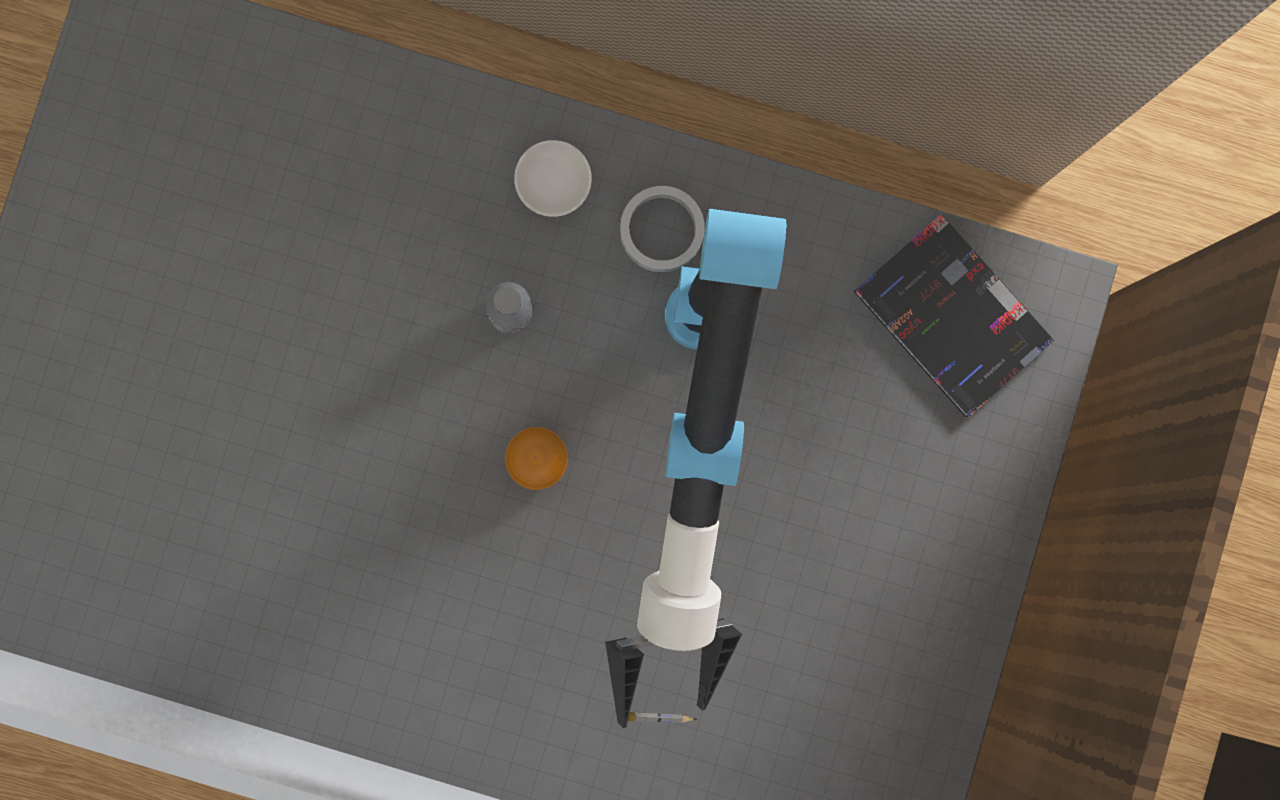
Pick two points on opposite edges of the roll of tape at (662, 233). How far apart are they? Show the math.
Physical size ≈ 9.7 cm
Endpoints: (662, 186), (662, 271)
Size in the image = 271 - 186 = 85 px
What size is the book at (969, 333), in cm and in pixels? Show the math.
Physical size ≈ 19.2 cm
Endpoints: (898, 253), (1010, 379)
Size in the image = sqrt((1010 - 898)^2 + (379 - 253)^2) = 169 px
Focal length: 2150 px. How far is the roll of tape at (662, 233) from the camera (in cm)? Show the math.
Distance = focal length * physical size / size in the image = 2150 * 9.7 / 85 = 245.4 cm
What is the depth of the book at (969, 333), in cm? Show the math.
Distance = focal length * physical size / size in the image = 2150 * 19.2 / 169 = 244.3 cm
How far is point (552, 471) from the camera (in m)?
2.387
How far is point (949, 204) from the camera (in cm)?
323.7
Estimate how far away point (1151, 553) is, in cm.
216.2
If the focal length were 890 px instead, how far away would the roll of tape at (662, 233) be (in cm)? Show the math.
Distance = focal length * physical size / size in the image = 890 * 9.7 / 85 = 101.6 cm
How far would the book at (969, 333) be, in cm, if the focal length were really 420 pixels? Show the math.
Distance = focal length * physical size / size in the image = 420 * 19.2 / 169 = 47.7 cm
